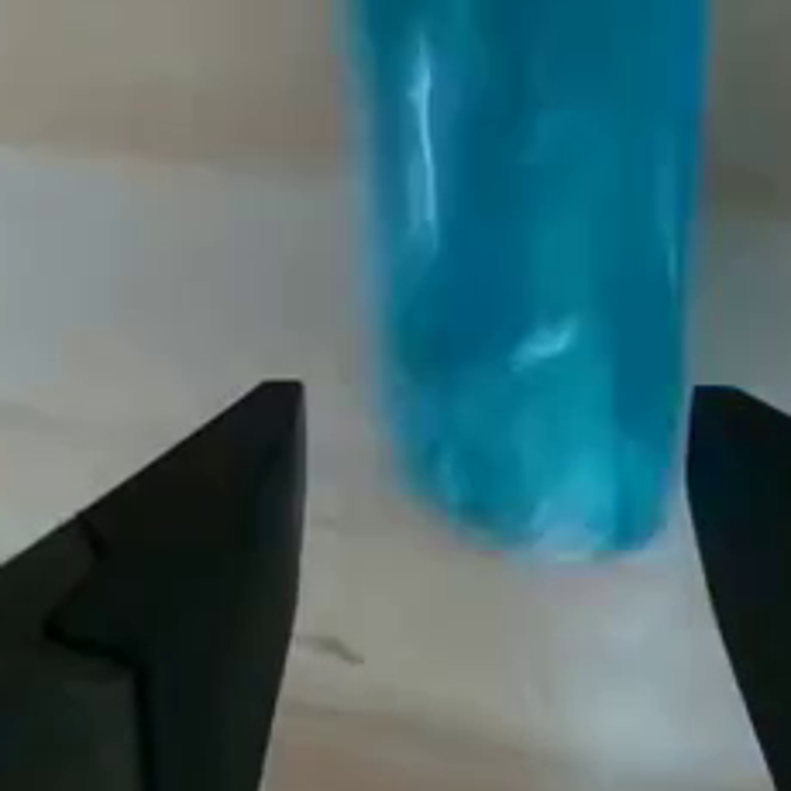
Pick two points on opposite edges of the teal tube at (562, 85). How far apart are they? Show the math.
Real size ≈ 3.1 cm
Opposite edges: (359, 85), (706, 85)
Size in pixels = 706 − 359 = 347 px
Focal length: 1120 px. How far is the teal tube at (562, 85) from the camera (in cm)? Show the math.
Distance from the camera = focal length × real size ÷ size in pixels = 1120 × 3.1 ÷ 347 = 10.0 cm
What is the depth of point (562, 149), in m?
0.097
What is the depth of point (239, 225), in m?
0.134
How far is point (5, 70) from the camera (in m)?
0.132
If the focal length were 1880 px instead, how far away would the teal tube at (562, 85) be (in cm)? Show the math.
Distance from the camera = focal length × real size ÷ size in pixels = 1880 × 3.1 ÷ 347 = 16.8 cm
